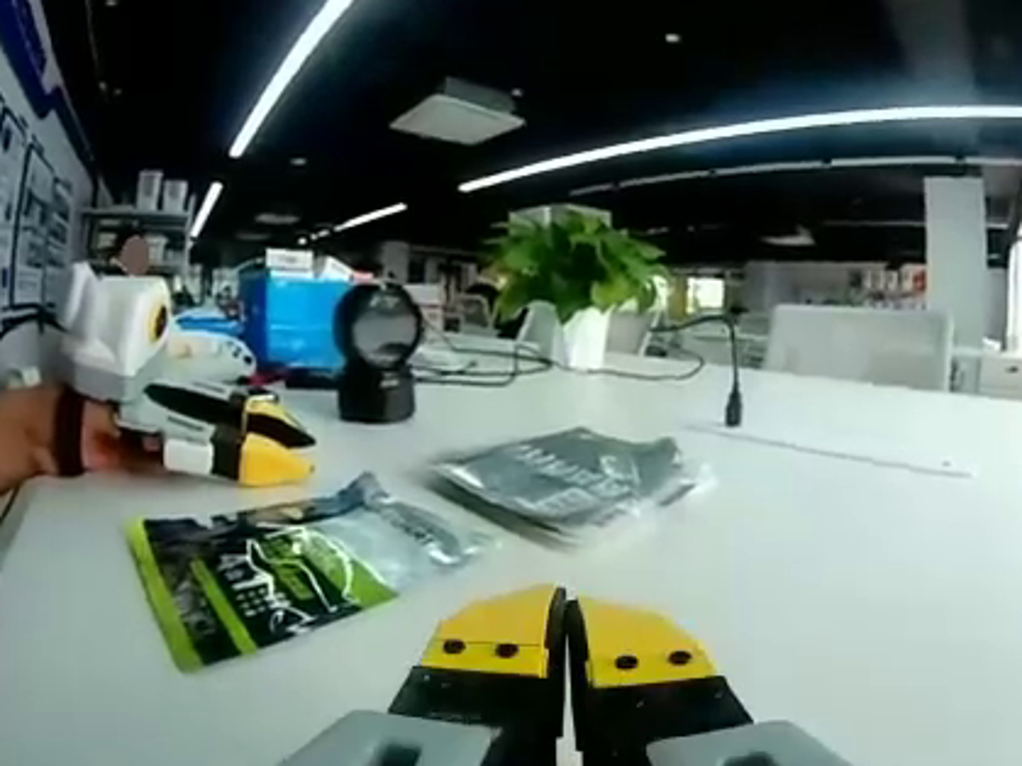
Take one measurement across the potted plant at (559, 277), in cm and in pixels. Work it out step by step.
Real span: about 26.5 cm
Endpoints: (497, 242), (616, 309)
Apparent span = sqrt((616 - 497)^2 + (309 - 242)^2) = 137 px
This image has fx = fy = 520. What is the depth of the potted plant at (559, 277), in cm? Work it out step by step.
Depth = focal length * real span / apparent span = 520 * 26.5 / 137 = 100.6 cm
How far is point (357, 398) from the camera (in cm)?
45.9
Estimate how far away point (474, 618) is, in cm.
8.8
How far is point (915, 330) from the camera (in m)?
0.945
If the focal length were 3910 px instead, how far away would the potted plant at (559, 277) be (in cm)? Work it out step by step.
Depth = focal length * real span / apparent span = 3910 * 26.5 / 137 = 756.3 cm
